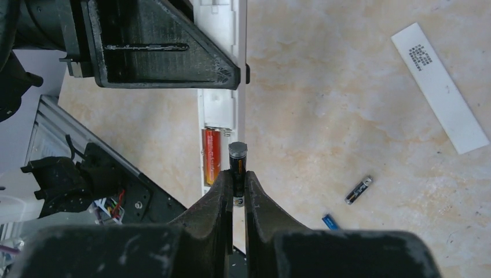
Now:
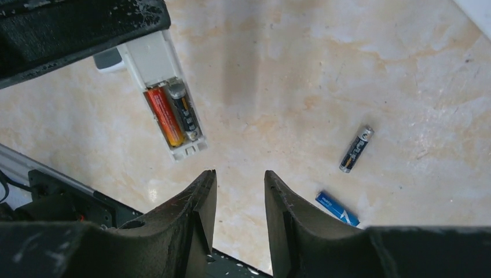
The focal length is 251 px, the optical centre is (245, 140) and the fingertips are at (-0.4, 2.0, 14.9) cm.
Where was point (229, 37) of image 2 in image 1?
[291, 94]
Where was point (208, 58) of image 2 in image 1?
[272, 102]
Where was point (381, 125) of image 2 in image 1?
[378, 178]
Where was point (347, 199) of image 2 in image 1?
[344, 224]
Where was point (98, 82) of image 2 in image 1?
[180, 93]
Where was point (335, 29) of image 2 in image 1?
[363, 110]
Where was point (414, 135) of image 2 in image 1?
[399, 190]
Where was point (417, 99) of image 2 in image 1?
[404, 167]
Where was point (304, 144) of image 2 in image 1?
[323, 177]
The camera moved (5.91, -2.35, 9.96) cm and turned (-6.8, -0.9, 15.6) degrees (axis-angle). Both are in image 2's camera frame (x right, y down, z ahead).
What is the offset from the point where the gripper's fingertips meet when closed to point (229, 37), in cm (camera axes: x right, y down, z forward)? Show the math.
Match in image 1: (291, 94)
Lens distortion: small
With the camera's turn undone = (291, 94) rotated by (6.8, 0.9, -15.6) degrees = (278, 51)
Disparity in x = 278 - 229 = 49 px
Pixels from centre = 278 - 245 = 33 px
Depth = (focal length * move right - pixels from centre * move ahead) / disparity = (251 * 5.91 - 33 * 9.96) / 49 = (1483.41 - 328.68) / 49 = 1154.73 / 49 = 23.6 cm
Right of the camera = (x - centre x) * depth / focal length = (229 - 245) * 23.6 / 251 = -1.5 cm
Down from the camera = (y - centre y) * depth / focal length = (37 - 140) * 23.6 / 251 = -9.7 cm
Offset = (right, down, depth) - fingertips = (-1.5, -9.7, 23.6) - (-0.4, 2.0, 14.9) = (-1.1, -11.7, 8.7) cm
Between the fingers? no
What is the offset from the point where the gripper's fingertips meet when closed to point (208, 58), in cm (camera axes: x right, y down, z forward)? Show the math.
Match in image 1: (272, 102)
Lens distortion: small
With the camera's turn undone = (272, 102) rotated by (6.8, 0.9, -15.6) degrees = (261, 64)
Disparity in x = 261 - 208 = 53 px
Pixels from centre = 261 - 245 = 16 px
Depth = (focal length * move right - pixels from centre * move ahead) / disparity = (251 * 5.91 - 16 * 9.96) / 53 = (1483.41 - 159.36) / 53 = 1324.05 / 53 = 25.0 cm
Right of the camera = (x - centre x) * depth / focal length = (208 - 245) * 25.0 / 251 = -3.7 cm
Down from the camera = (y - centre y) * depth / focal length = (58 - 140) * 25.0 / 251 = -8.2 cm
Offset = (right, down, depth) - fingertips = (-3.7, -8.2, 25.0) - (-0.4, 2.0, 14.9) = (-3.3, -10.2, 10.1) cm
Between the fingers? no
